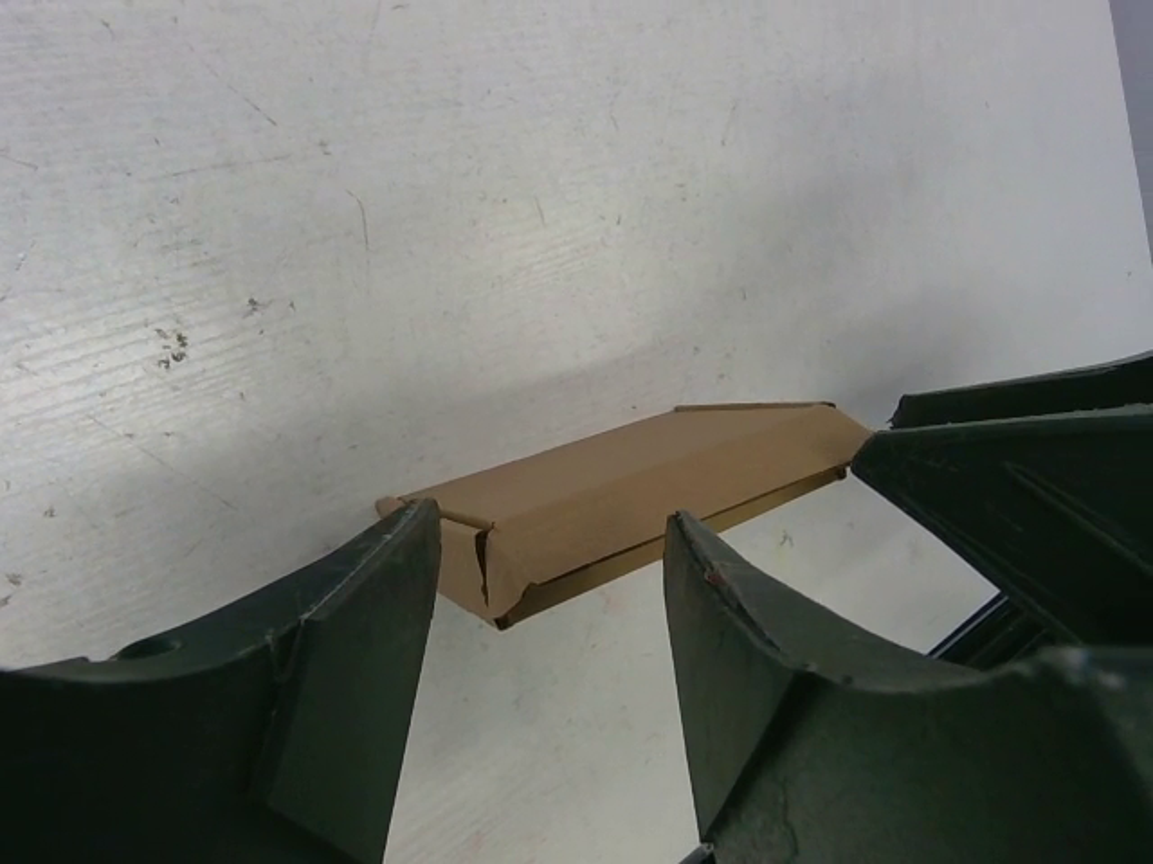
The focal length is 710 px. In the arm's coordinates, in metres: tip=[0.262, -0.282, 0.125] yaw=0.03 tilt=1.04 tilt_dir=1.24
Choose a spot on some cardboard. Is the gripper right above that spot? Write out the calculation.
Cardboard: at (546, 526)
Going straight down, the gripper lands at: (448, 508)
Gap right in the image ≈ 0.017 m
Gap up in the image ≈ -0.004 m
Image right, in the arm's axes = (cos(yaw), sin(yaw)) = (cos(0.03), sin(0.03)) = (1.000, 0.030)
Image up, in the arm's axes = (-sin(yaw), cos(yaw)) = (-0.030, 1.000)
Move = gap right × image right + gap up × image up = 0.017 × (1.000, 0.030) + (-0.004) × (-0.030, 1.000) = (0.017, -0.003) m
Goal = tip + move = (0.262, -0.282) + (0.017, -0.003) = (0.279, -0.285) m
Distance to move = √(0.017² + (-0.003)²) = 0.017 m
Lined up (within 0.02 m)? 0.017 < 0.02, so yes
